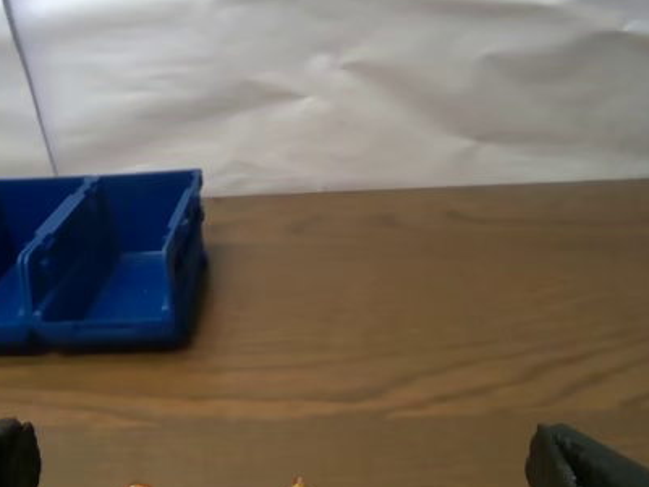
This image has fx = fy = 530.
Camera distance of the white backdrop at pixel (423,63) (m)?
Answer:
The camera is 0.530 m from the white backdrop at pixel (423,63).
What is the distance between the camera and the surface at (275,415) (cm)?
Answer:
About 32.2 cm from the camera.
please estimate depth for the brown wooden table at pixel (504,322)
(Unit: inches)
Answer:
Approximately 15.9 in.
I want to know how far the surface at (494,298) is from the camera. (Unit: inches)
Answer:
Close to 17.0 in.
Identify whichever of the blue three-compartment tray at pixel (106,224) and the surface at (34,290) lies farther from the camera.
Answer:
I'd go with the blue three-compartment tray at pixel (106,224).
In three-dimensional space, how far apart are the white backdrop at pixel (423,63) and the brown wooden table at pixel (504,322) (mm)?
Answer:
roughly 269 mm
